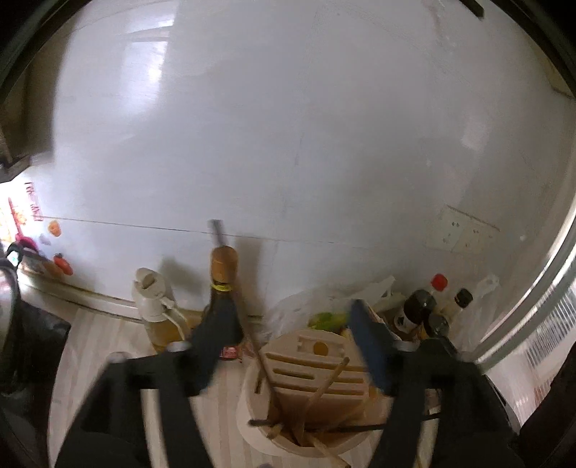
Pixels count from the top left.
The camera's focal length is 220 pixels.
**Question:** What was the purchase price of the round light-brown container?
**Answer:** The price of the container cannot be determined from the photo.

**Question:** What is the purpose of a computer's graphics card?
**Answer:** A graphics card processes and renders images for output to a display.

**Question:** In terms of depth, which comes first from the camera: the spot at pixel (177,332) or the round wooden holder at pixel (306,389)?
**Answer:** The round wooden holder at pixel (306,389)

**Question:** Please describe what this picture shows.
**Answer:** The picture shows a countertop against a pale, shiny wall, with a round light-brown container holding long utensils, several bottles behind it, and blurred dark gripper fingers in the foreground.

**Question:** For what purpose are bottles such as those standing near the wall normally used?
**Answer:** Bottles are normally used to store and pour liquids.

